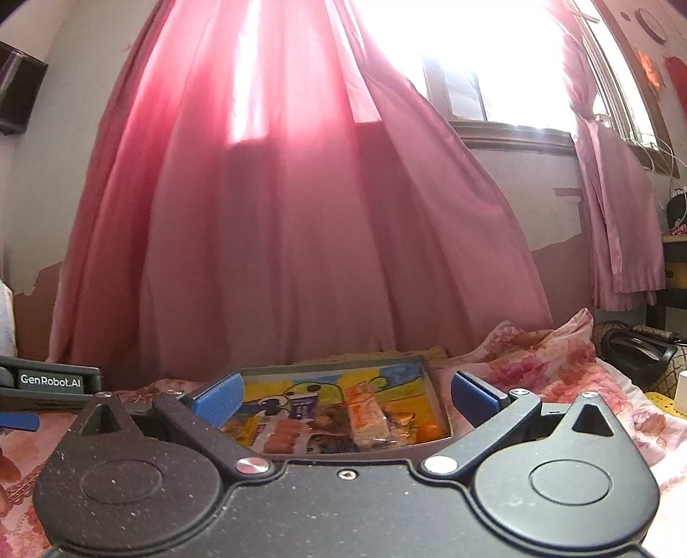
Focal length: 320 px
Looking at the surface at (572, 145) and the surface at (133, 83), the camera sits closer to the surface at (133, 83).
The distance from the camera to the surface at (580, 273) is 651mm.
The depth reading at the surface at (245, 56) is 619mm.
